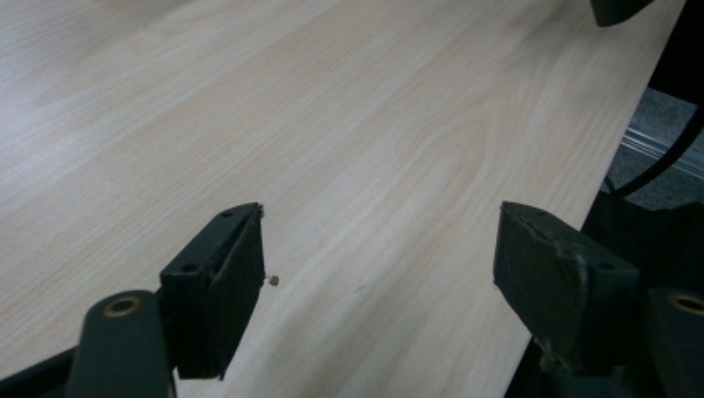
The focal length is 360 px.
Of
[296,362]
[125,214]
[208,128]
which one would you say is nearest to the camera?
[296,362]

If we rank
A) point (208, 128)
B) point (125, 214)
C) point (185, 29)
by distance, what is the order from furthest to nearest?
point (185, 29)
point (208, 128)
point (125, 214)

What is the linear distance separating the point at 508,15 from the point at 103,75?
255mm

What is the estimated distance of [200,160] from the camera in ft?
0.540

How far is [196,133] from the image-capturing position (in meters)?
0.173

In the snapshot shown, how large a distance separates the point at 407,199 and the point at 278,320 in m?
0.073

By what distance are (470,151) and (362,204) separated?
0.062 meters

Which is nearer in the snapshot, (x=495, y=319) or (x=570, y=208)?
(x=495, y=319)

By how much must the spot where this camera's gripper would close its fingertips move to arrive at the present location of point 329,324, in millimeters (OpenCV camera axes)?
(-17, 36, 13)

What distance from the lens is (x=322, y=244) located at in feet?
0.471

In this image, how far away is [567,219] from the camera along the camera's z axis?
0.156m

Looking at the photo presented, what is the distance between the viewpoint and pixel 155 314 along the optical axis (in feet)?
0.201

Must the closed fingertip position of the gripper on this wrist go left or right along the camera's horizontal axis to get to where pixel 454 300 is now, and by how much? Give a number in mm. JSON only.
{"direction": "right", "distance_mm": 28}

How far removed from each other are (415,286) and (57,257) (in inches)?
5.35

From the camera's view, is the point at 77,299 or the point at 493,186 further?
the point at 493,186

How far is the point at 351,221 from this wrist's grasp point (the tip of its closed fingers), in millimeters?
38

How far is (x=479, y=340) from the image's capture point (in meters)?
0.126

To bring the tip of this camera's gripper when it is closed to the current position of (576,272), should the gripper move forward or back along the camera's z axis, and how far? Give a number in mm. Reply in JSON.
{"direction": "back", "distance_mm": 47}

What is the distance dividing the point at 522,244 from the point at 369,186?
0.277 feet

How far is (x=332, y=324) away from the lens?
0.414ft

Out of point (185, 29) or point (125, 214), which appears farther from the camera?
point (185, 29)

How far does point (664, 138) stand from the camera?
1.033 meters

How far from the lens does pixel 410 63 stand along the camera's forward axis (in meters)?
0.211

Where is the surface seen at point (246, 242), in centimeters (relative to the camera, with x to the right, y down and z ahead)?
(-2.5, 1.0, 8.5)

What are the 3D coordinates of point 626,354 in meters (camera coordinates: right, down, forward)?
(0.049, 0.028, 0.064)

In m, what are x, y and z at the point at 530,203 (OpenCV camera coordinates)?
(0.080, 0.002, 0.160)

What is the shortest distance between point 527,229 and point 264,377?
0.300 feet
